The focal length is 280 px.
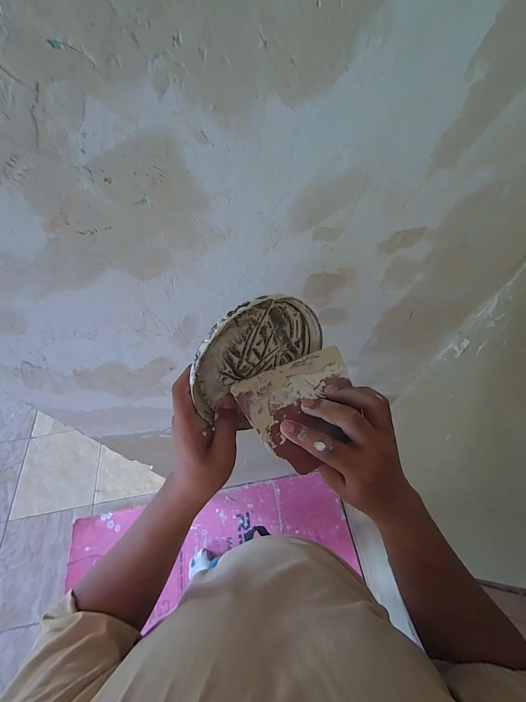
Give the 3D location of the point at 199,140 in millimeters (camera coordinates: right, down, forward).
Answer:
(-43, -142, 190)

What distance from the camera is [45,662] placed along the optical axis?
0.249 metres

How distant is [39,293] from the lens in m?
0.267

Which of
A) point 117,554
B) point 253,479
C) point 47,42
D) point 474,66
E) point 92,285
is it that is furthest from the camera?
point 253,479

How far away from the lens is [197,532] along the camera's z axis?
50.06 inches

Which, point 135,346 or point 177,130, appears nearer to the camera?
point 177,130

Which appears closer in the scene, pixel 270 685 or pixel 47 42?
pixel 47 42

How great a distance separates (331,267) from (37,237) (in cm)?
26.8

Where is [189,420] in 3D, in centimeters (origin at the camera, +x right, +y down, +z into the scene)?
(-6.8, 6.5, 26.2)

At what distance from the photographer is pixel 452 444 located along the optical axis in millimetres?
546

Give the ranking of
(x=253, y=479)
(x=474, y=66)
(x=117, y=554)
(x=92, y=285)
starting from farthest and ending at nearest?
(x=253, y=479) > (x=117, y=554) > (x=92, y=285) > (x=474, y=66)

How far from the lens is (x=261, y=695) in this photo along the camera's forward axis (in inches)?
7.46

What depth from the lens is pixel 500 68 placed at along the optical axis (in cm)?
18.4

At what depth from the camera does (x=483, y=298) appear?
403 mm

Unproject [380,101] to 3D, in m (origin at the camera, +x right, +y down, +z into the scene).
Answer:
(0.079, -0.167, 0.188)

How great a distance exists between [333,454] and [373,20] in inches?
11.33

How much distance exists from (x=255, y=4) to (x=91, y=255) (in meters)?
0.201

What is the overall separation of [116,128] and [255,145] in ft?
0.296

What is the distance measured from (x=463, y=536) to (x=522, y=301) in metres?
0.487

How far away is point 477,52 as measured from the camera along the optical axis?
0.176 meters

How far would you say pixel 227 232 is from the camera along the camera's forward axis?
0.816ft

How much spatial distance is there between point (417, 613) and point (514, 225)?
1.424ft

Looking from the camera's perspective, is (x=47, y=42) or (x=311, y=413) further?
(x=311, y=413)
